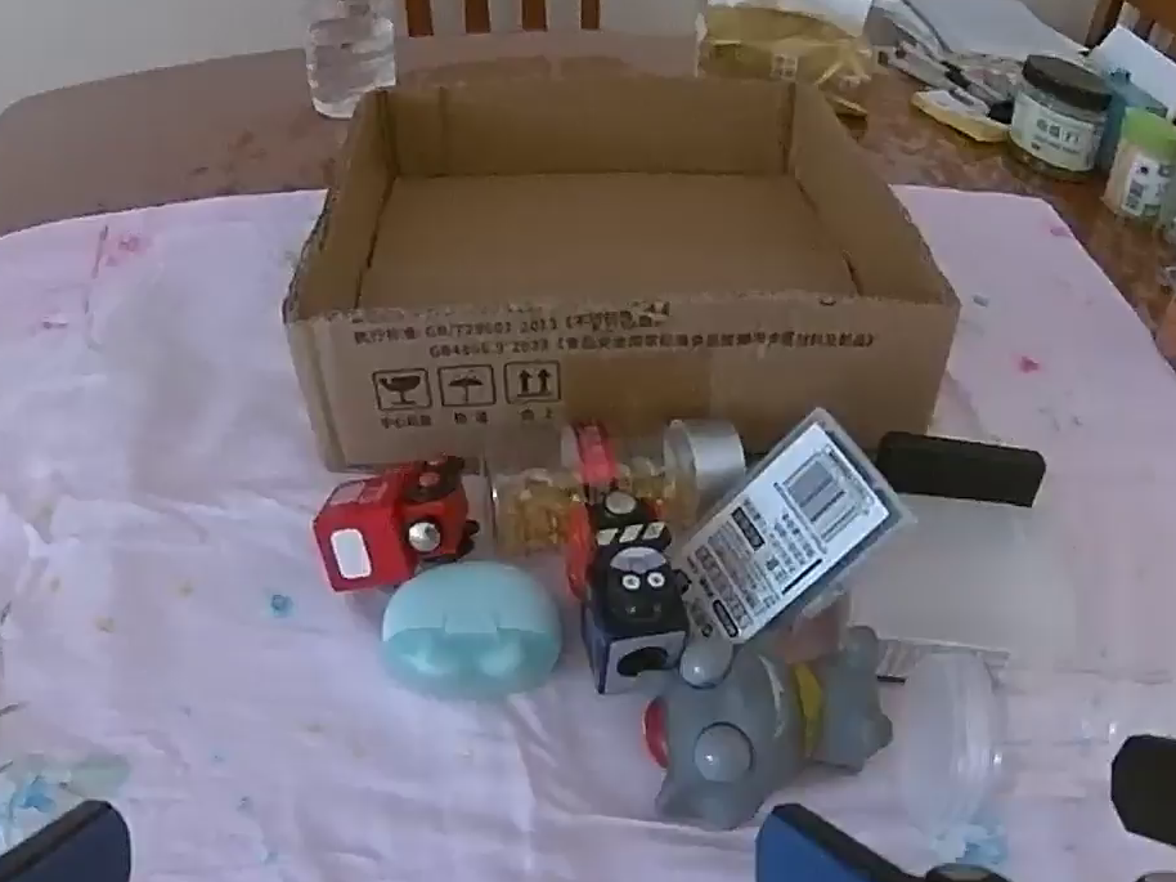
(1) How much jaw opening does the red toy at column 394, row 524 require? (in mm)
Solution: 52 millimetres.
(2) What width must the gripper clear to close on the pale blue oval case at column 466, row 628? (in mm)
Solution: 58 millimetres.
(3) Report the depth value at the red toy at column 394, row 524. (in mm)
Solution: 315 millimetres.
